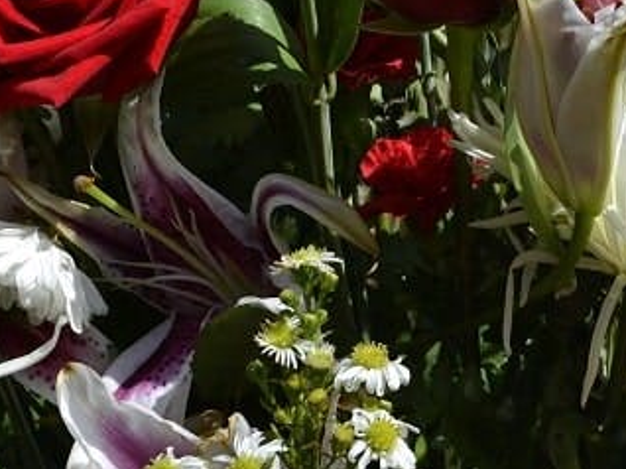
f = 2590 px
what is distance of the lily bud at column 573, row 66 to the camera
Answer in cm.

87.2 cm, roughly.

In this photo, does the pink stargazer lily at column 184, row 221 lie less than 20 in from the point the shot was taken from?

No.

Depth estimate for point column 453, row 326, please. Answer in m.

That's 0.977 m.

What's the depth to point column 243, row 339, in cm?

About 93.0 cm from the camera.

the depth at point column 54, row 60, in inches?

Roughly 35.8 in from the viewpoint.

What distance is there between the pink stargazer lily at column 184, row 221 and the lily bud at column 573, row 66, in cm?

approx 17.5 cm

